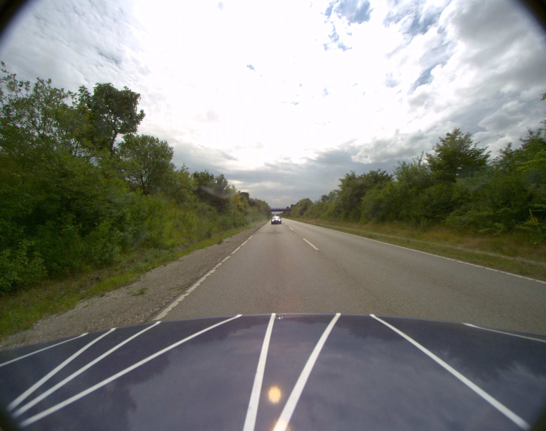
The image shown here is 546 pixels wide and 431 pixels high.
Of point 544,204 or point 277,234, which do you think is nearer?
point 544,204

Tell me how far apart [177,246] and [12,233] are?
21.3 feet

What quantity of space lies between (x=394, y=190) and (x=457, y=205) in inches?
195

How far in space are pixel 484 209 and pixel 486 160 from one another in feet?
18.3

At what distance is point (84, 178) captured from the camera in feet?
19.2

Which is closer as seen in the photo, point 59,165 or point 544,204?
point 59,165

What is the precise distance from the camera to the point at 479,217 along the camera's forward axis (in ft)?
30.3

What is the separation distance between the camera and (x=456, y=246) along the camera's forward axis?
919 cm

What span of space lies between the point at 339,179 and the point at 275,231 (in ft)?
63.6

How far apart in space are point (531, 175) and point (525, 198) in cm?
95

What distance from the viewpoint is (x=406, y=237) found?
12.6 m

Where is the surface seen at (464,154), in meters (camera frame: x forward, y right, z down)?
(13.38, 13.27, -4.39)

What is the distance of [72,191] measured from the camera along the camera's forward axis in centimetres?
572

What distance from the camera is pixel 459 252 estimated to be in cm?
757

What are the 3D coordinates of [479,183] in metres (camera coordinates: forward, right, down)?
(10.12, 10.87, -1.78)

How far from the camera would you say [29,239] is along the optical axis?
5.65 metres

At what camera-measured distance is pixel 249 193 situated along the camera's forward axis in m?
67.5

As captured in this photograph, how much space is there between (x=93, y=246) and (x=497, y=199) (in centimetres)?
1708

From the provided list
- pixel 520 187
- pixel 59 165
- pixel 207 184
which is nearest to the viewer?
pixel 59 165

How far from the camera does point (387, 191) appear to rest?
58.6ft

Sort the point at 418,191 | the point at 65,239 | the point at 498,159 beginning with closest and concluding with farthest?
the point at 65,239 < the point at 498,159 < the point at 418,191

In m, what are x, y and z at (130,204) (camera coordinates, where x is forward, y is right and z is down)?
(8.81, -6.59, -0.58)

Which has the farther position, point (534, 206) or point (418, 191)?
point (418, 191)
